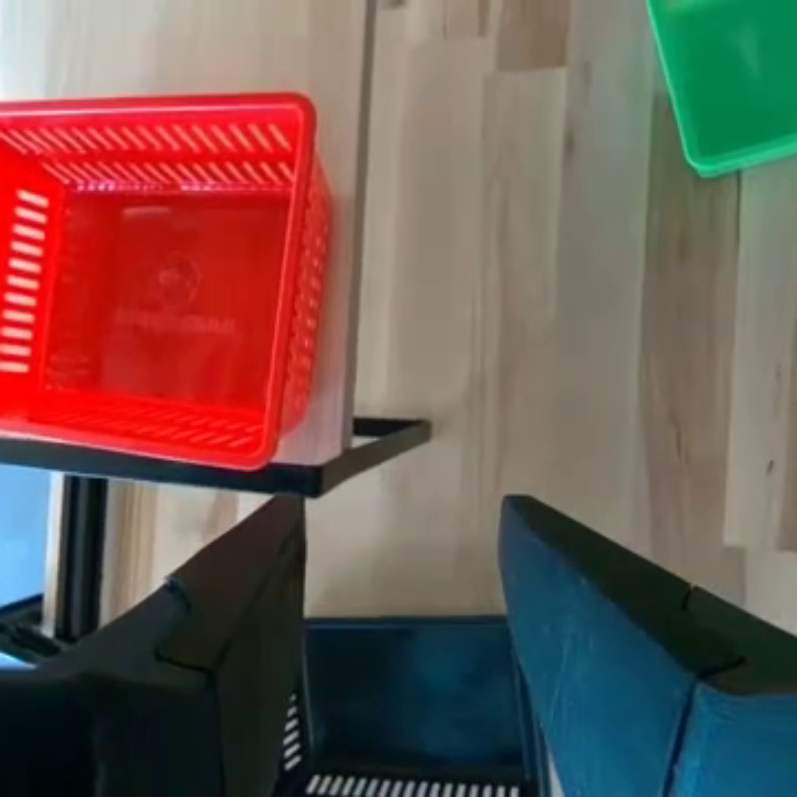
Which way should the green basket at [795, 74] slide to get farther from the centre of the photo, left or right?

right

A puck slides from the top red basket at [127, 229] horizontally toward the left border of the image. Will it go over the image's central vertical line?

no

